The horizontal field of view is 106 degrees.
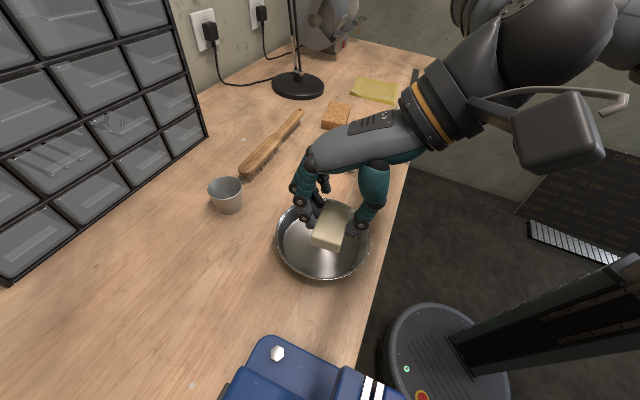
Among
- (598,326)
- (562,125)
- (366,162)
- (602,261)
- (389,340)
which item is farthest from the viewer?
(602,261)

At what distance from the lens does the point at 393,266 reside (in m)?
1.376

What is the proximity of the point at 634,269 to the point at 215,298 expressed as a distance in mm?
730

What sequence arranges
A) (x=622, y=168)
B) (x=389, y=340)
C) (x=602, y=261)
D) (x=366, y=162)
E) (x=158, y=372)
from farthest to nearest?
1. (x=602, y=261)
2. (x=622, y=168)
3. (x=389, y=340)
4. (x=158, y=372)
5. (x=366, y=162)

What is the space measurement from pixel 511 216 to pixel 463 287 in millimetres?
780

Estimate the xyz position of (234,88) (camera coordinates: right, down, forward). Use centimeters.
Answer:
(-26.1, -34.1, 74.0)

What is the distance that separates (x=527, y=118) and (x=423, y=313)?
1.092 meters

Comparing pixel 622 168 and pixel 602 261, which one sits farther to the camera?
pixel 602 261

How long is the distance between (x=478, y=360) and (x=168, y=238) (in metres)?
1.028

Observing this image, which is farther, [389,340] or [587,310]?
[389,340]

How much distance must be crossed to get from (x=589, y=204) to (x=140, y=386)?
2304 millimetres

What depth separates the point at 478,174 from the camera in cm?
179.1

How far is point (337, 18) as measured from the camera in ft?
2.967

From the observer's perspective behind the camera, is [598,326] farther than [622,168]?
No

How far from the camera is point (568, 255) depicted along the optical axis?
154.7 cm

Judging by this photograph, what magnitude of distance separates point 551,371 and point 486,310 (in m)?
0.323

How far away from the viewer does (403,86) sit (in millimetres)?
870

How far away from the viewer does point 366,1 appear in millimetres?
1358

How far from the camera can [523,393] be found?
104.4 centimetres

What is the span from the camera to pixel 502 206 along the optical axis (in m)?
1.778

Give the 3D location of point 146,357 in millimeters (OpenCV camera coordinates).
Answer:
(-209, 190, 292)

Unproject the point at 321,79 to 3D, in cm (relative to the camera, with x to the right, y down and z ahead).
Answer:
(0.5, -41.9, 84.1)

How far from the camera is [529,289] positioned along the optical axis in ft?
4.482
